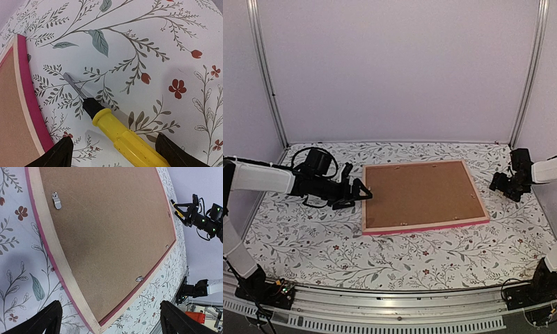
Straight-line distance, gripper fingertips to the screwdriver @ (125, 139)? 2.0 cm
